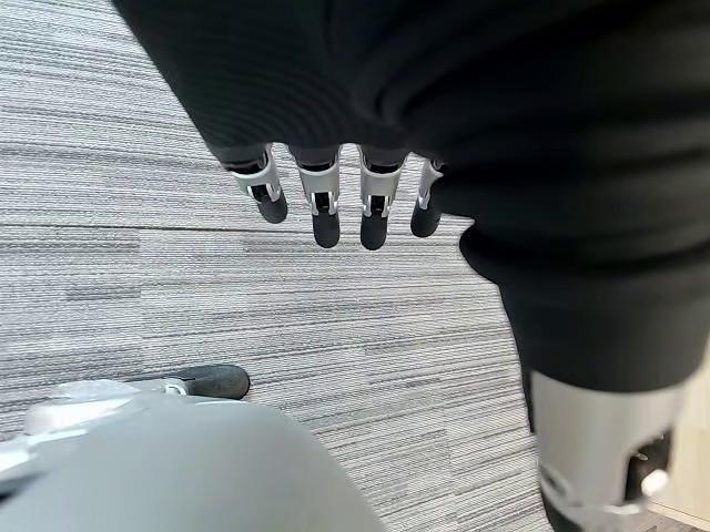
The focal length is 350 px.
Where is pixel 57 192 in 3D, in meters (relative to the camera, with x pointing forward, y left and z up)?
(0.482, 0.423, 0.131)

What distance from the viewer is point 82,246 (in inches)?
19.12

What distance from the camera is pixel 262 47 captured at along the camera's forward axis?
0.060 meters

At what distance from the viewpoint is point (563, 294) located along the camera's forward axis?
0.062 metres

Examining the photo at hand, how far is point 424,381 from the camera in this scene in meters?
0.658

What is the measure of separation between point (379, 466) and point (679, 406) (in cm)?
62.3

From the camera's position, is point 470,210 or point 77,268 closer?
point 470,210

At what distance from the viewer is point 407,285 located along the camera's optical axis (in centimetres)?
66.1

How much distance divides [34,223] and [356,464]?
0.597 metres

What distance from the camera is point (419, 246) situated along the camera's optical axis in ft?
2.224

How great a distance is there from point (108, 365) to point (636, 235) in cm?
58.9

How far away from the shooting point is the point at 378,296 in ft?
2.090

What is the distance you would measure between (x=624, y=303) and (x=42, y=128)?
68.8 cm

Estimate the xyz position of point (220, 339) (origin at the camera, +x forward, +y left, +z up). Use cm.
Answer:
(53.4, 21.8, -8.2)

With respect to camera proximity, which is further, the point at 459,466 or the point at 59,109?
the point at 459,466

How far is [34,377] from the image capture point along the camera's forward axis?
447 mm

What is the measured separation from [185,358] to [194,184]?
270mm

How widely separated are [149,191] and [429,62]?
1.938 feet

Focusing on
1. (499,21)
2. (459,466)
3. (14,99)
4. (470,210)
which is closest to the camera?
(499,21)

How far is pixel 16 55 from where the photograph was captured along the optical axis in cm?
47.9

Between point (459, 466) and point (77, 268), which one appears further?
point (459, 466)

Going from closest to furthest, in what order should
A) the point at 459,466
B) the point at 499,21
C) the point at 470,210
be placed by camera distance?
the point at 499,21 → the point at 470,210 → the point at 459,466

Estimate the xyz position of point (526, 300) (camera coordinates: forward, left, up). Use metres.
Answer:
(0.069, -0.032, -0.003)
